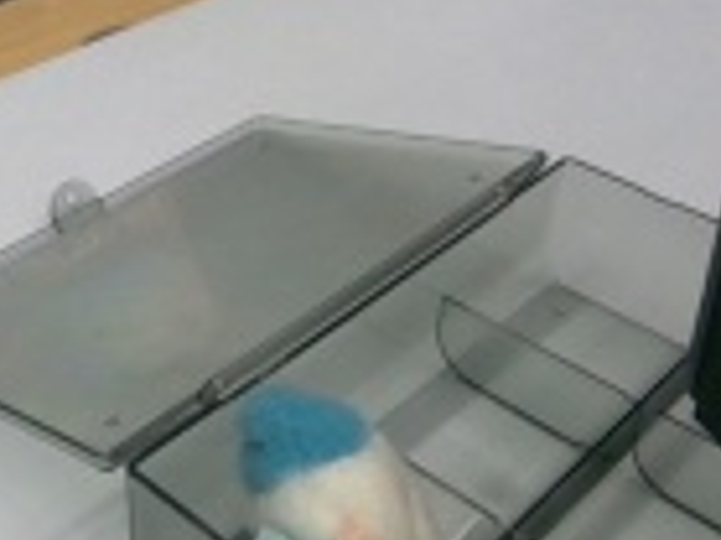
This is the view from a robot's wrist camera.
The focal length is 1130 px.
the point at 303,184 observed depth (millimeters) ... 382
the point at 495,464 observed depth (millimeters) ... 317
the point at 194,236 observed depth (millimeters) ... 364
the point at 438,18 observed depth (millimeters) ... 541
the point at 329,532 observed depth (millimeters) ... 224
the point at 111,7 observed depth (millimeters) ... 564
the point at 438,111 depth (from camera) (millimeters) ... 468
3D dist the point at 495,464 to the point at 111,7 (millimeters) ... 349
